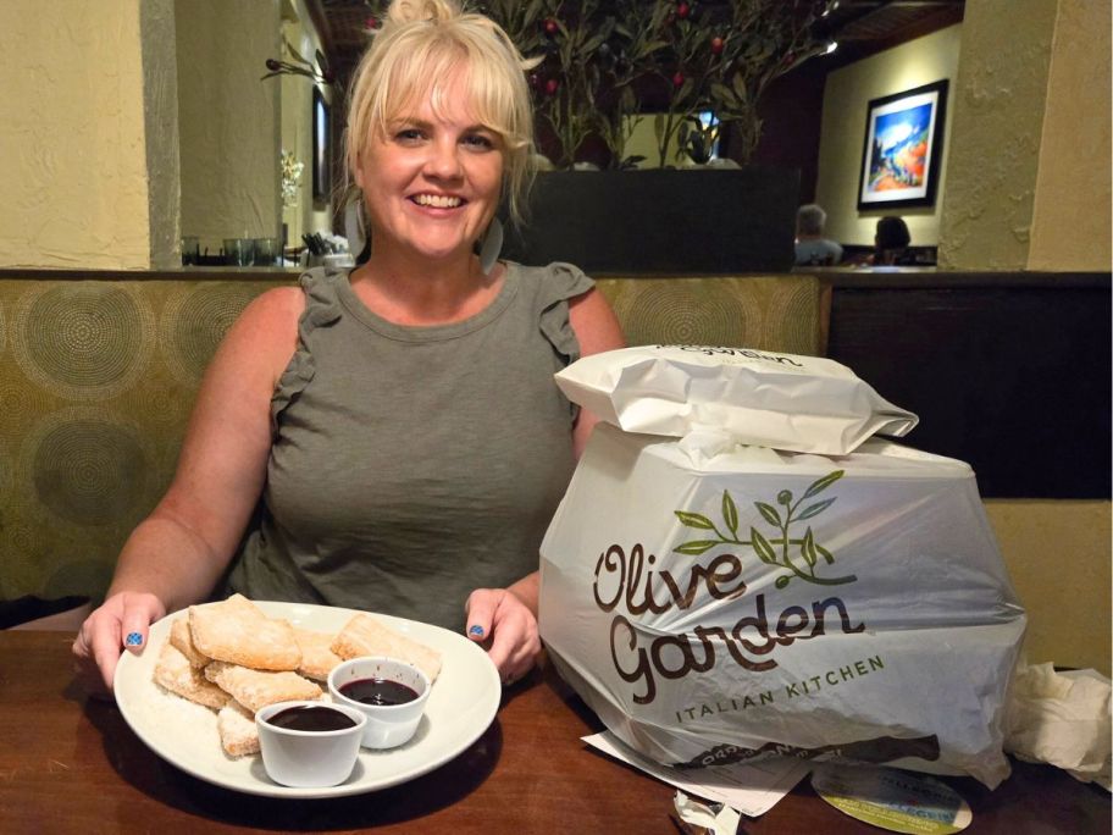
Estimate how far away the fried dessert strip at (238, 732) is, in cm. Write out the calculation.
Opposite edges: (232, 699), (232, 758)
Real size ~ 4.8 cm
Size in pixels = 758 - 699 = 59 px
Focal length ~ 840 px
Distance from the camera = focal length * real size / size in pixels = 840 * 4.8 / 59 = 68.3 cm
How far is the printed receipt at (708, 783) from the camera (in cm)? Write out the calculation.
Opposite edges: (580, 738), (809, 771)
Real size ~ 19.6 cm
Size in pixels = sqrt((809 - 580)**2 + (771 - 738)**2) = 231 px
Distance from the camera = focal length * real size / size in pixels = 840 * 19.6 / 231 = 71.3 cm
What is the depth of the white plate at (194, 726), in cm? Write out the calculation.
Opposite edges: (113, 687), (496, 716)
Real size ~ 33.6 cm
Size in pixels = sqrt((496 - 113)**2 + (716 - 687)**2) = 384 px
Distance from the camera = focal length * real size / size in pixels = 840 * 33.6 / 384 = 73.5 cm
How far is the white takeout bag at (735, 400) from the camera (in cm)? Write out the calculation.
Opposite edges: (556, 377), (917, 416)
Real size ~ 30.9 cm
Size in pixels = sqrt((917 - 556)**2 + (416 - 377)**2) = 363 px
Distance from the camera = focal length * real size / size in pixels = 840 * 30.9 / 363 = 71.5 cm
